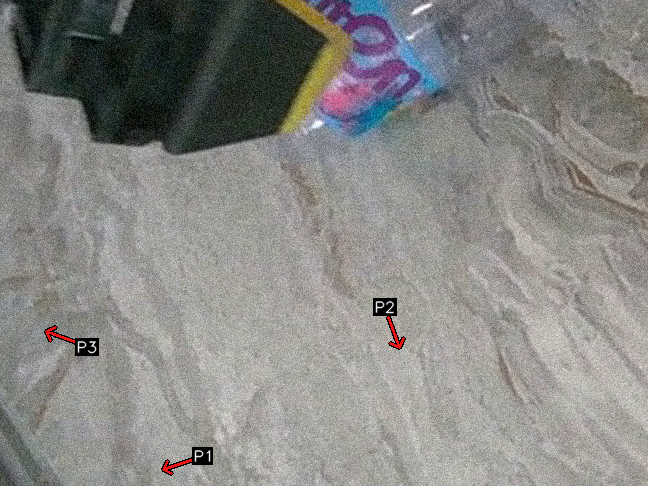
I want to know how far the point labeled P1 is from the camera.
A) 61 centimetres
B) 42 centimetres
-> B) 42 centimetres
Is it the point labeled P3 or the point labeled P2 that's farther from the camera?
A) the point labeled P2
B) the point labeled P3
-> B) the point labeled P3
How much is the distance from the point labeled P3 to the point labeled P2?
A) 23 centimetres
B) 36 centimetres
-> A) 23 centimetres
